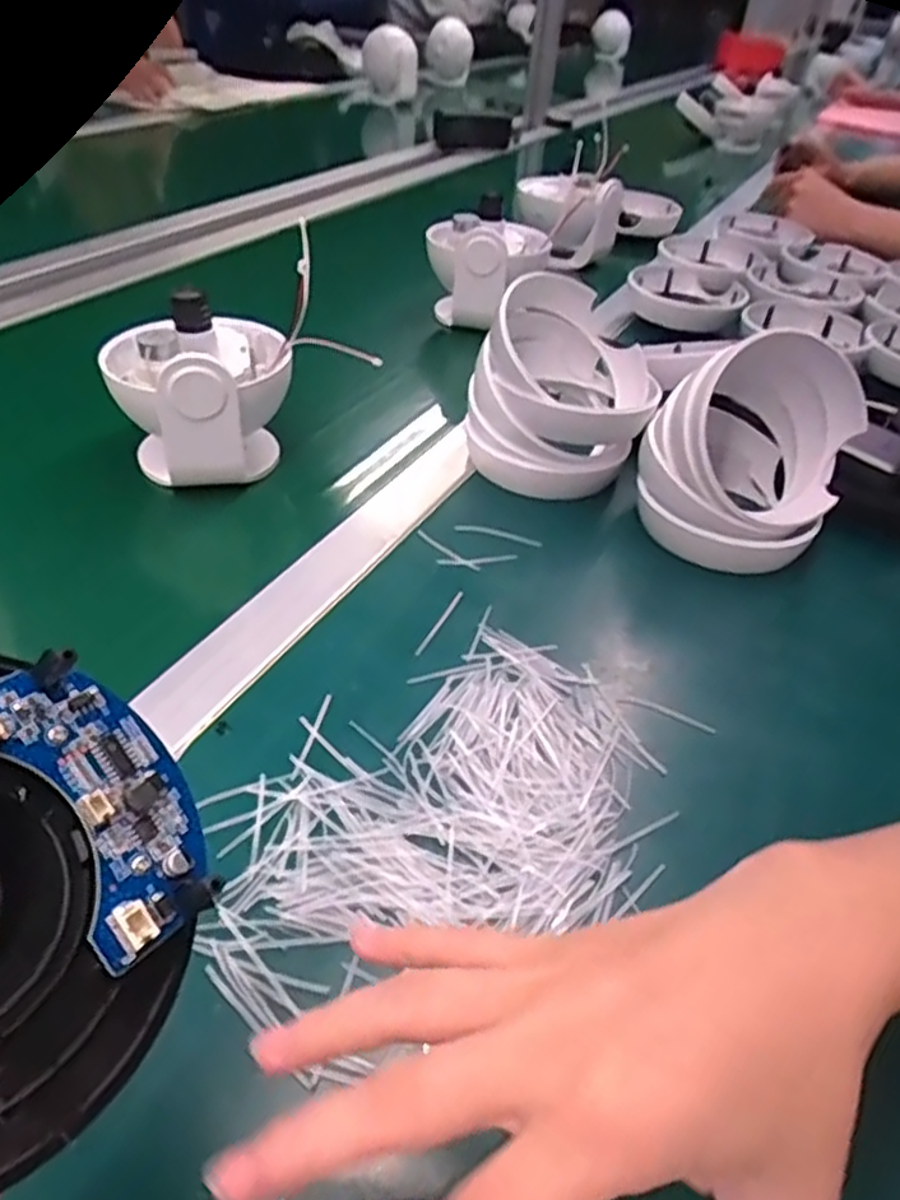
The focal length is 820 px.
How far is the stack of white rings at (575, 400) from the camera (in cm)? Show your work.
Edge pixels: (562, 274), (562, 501)
Physical size ≈ 15.3 cm
Apparent size = 501 - 274 = 227 px
Distance from the camera = focal length * physical size / apparent size = 820 * 15.3 / 227 = 55.3 cm
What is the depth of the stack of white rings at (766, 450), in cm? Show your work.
Edge pixels: (761, 332), (760, 574)
Physical size ≈ 15.0 cm
Apparent size = sqrt((761 - 760)^2 + (574 - 332)^2) = 242 px
Distance from the camera = focal length * physical size / apparent size = 820 * 15.0 / 242 = 50.8 cm
